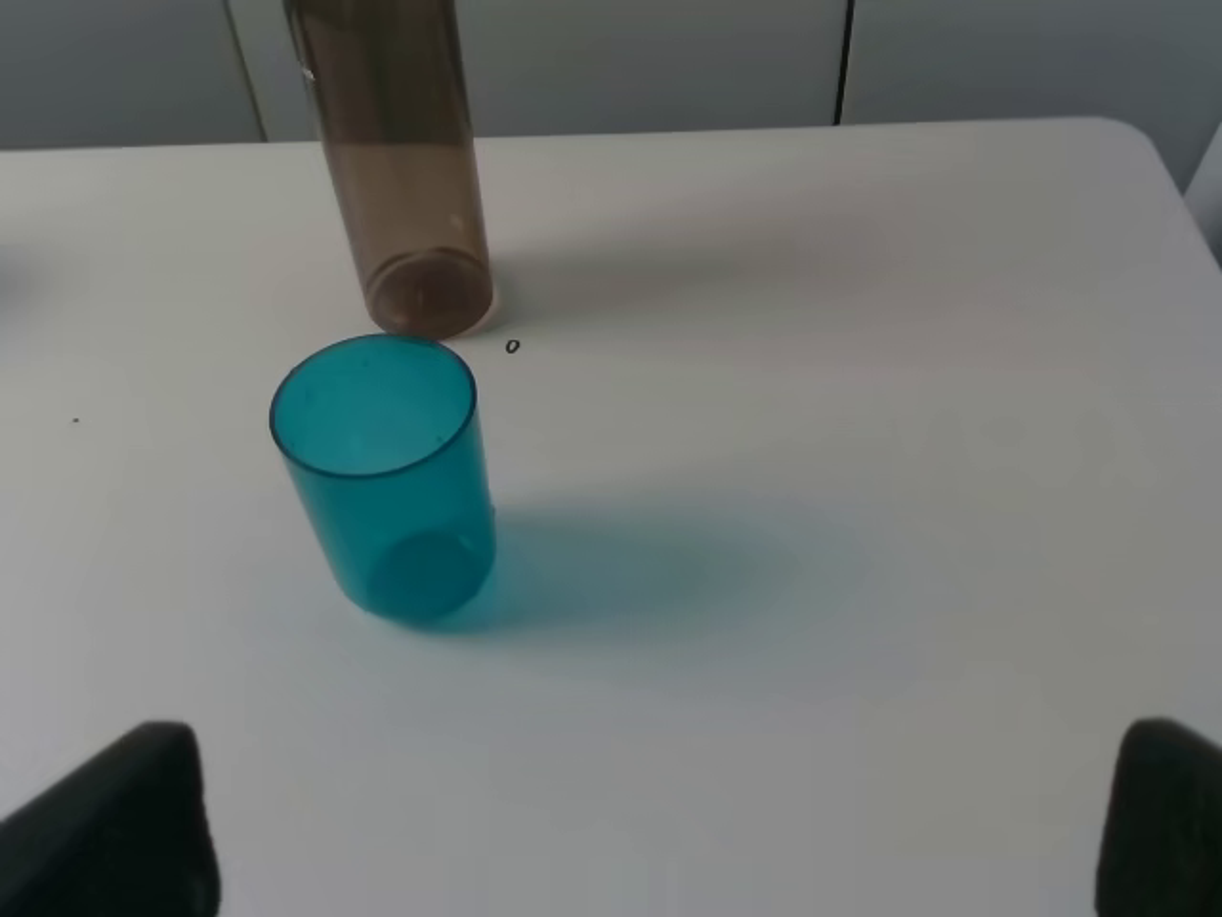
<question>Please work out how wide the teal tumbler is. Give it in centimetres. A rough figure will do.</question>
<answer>About 6 cm.</answer>
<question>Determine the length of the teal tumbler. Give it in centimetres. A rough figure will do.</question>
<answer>Roughly 11 cm at its longest.</answer>
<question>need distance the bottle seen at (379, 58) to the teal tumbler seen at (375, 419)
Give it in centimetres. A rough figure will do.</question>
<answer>That's roughly 14 cm.</answer>
